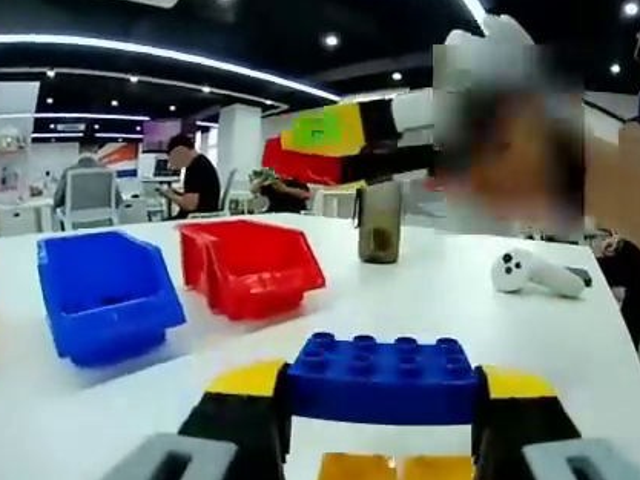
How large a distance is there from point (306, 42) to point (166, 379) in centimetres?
439.0

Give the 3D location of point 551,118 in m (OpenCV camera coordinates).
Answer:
(0.150, -0.079, 0.162)

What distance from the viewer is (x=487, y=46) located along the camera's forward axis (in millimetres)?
175

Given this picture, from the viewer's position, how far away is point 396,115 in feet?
0.56

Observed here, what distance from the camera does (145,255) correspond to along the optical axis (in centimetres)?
26.5

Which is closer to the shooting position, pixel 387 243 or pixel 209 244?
pixel 209 244

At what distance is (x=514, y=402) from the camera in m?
0.07

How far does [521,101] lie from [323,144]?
0.438 feet

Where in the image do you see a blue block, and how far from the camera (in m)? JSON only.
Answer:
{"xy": [382, 378], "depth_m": 0.097}

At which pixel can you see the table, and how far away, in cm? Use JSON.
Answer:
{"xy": [502, 315], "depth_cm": 30.5}

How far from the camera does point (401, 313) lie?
1.088 feet

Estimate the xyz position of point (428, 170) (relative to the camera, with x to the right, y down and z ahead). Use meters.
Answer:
(0.083, -0.053, 0.234)

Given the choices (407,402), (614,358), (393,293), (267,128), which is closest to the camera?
(407,402)

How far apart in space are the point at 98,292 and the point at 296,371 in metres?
0.31

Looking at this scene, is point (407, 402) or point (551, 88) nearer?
point (407, 402)

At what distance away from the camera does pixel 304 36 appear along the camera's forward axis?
3.49 meters

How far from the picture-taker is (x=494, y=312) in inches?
12.41

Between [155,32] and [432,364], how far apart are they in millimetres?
4248

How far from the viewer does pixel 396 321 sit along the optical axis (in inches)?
12.32
